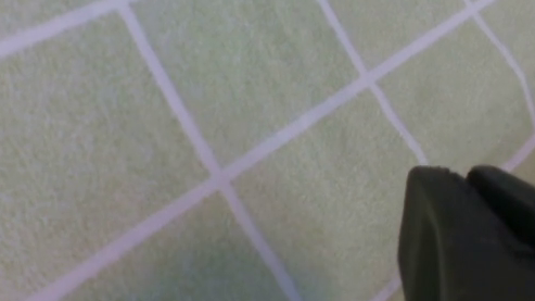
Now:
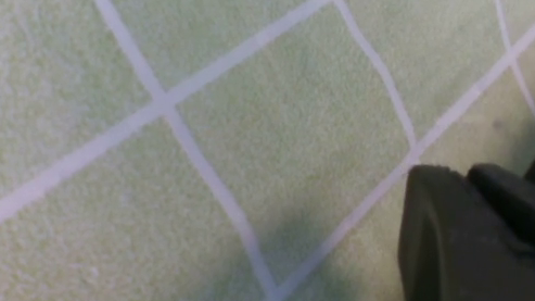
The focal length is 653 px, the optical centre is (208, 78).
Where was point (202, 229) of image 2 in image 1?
[254, 293]
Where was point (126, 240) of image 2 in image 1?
out of view
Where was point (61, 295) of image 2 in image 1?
out of view
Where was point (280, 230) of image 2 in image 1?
[324, 296]
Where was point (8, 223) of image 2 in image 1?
[90, 282]
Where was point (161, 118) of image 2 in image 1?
[218, 192]
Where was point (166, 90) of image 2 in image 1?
[222, 167]
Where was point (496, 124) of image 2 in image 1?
hidden
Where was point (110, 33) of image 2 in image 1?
[174, 117]
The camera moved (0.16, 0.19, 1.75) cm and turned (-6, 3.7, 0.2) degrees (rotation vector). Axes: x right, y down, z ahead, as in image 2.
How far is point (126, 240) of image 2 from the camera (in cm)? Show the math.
Same point in image 1: out of view, so can't triangulate
Depth ≈ 10.0 cm
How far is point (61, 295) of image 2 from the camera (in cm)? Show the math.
Same point in image 1: out of view, so can't triangulate
Depth ≈ 9.3 cm
